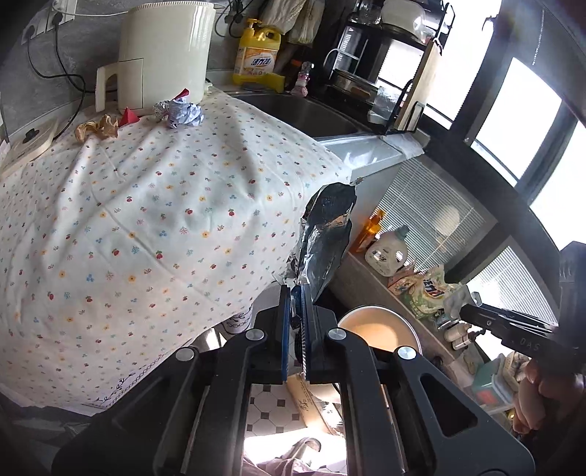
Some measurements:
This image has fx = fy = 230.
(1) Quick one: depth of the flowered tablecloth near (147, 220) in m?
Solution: 0.198 meters
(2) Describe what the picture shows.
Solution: A black gripper holds a crumpled, shiny dark and silver wrapper beside a cloth-covered table, with a sink, bottles and a round basin nearby.
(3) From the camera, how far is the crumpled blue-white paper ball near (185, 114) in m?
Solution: 0.300 meters
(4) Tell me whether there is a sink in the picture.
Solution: Yes, there is a sink set into the counter near the top.
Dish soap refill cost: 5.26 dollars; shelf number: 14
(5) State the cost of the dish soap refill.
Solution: 5.26 dollars
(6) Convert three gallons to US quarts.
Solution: 12 quarts
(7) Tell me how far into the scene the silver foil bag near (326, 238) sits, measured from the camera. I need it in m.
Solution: 0.131 meters
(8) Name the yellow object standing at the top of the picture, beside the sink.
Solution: It is a yellow plastic bottle with a handle.
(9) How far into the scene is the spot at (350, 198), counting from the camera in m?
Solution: 0.132 meters
